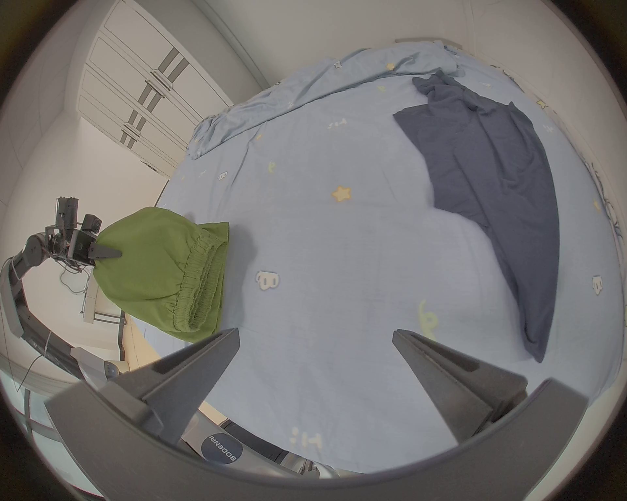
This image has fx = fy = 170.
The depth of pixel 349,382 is 177 millimeters.
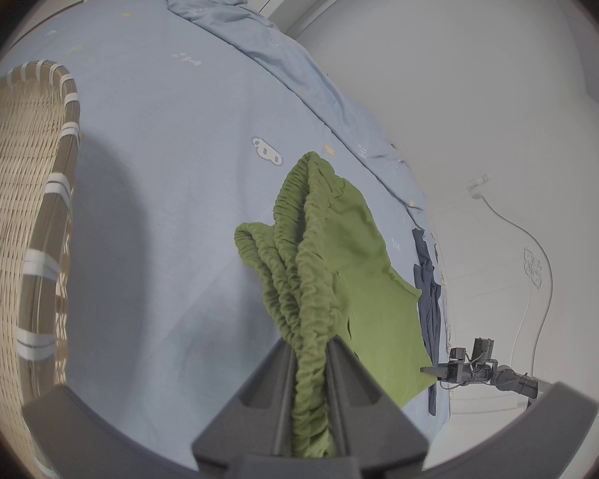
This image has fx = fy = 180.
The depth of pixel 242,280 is 153 millimeters.
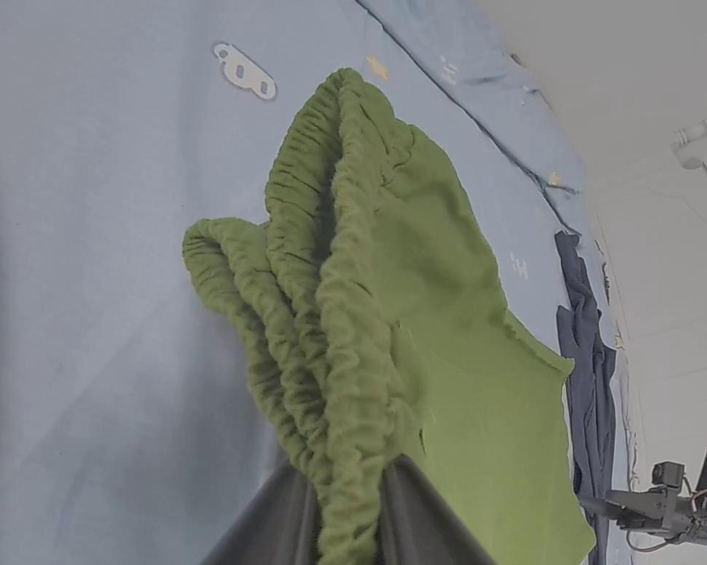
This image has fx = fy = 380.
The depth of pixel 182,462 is 134 millimeters.
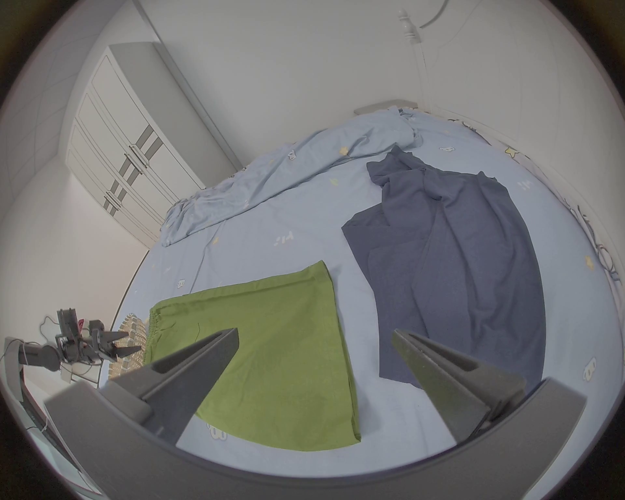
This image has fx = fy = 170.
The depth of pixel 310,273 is 292 millimeters.
